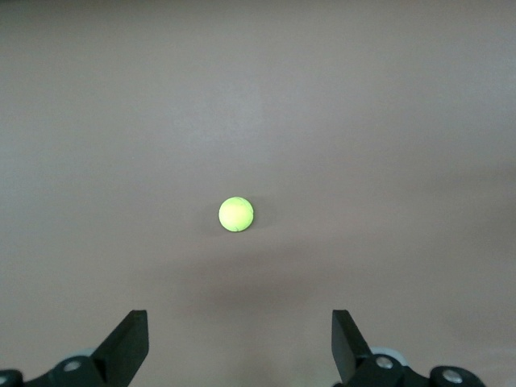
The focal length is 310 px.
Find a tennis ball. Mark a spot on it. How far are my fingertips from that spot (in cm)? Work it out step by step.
Where the fingertips would meet: pixel (240, 315), depth ≈ 16.4 cm
Tennis ball: pixel (235, 213), depth ≈ 58.9 cm
Forward = object depth - fingertip depth = 58.9 - 16.4 = 42.5 cm
Right of the fingertips ≈ -3.6 cm
Down from the fingertips ≈ -3.2 cm
Total distance = √(forward² + right² + down²) = √(42.5² + (-3.6)² + (-3.2)²) = 42.8 cm
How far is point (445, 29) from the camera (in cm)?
61.0
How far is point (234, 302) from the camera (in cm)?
64.8
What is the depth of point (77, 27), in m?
0.592
